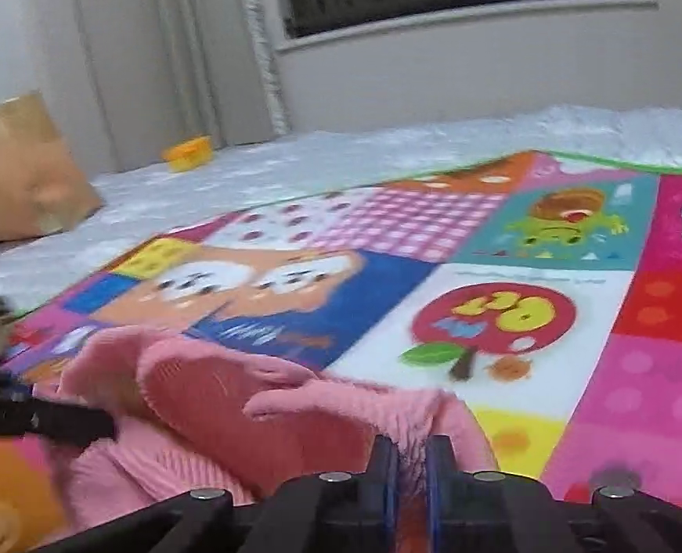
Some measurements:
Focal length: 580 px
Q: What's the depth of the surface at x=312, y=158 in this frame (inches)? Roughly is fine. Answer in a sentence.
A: Relative to the camera, the surface at x=312, y=158 sits at a depth of 47 inches.
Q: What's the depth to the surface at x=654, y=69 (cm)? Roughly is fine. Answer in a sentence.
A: Along the camera's viewing axis, the surface at x=654, y=69 is 173 centimetres out.
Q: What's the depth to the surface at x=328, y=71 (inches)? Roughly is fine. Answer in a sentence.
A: The surface at x=328, y=71 is at a depth of 88 inches.
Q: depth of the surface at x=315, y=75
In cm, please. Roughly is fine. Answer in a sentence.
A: The surface at x=315, y=75 lies at roughly 226 centimetres from the camera.
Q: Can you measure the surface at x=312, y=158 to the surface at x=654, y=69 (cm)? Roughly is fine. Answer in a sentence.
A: The surface at x=312, y=158 and the surface at x=654, y=69 are 134 centimetres apart.
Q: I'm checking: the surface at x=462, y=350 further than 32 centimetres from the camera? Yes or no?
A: yes
